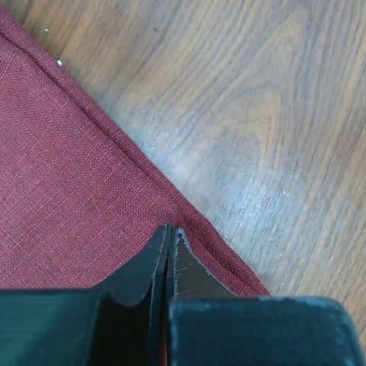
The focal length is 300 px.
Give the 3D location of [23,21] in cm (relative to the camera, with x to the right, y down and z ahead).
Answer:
(-9.2, -9.3, 17.1)

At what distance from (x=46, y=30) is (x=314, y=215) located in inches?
7.37

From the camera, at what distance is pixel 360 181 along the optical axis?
17.0cm

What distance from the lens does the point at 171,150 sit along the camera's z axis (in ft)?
0.557

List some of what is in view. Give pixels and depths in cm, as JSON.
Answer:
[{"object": "napkin", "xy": [30, 168], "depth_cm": 16.5}, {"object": "wooden table", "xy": [305, 114], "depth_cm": 17.1}]

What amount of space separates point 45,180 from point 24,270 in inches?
1.99

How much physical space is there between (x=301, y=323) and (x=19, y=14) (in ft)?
0.684

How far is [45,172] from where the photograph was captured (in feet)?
0.540

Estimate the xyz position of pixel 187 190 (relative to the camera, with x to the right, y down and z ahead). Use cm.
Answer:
(0.2, 0.5, 16.9)

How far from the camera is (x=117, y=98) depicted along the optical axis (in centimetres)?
17.0

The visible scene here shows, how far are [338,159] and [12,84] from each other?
0.188 m

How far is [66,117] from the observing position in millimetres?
163

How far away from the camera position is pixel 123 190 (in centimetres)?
16.4

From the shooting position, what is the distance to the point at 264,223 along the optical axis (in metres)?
0.169

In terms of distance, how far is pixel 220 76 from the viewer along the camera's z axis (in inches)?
6.74
